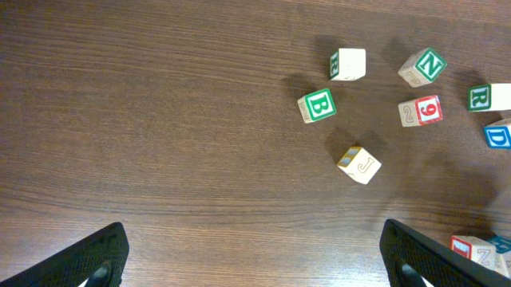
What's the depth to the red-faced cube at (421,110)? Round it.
Depth: 12 inches.

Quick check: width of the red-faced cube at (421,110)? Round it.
About 1 inch.

